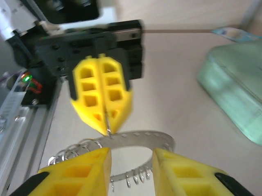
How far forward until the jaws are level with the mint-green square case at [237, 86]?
25.4 cm
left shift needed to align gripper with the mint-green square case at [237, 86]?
No
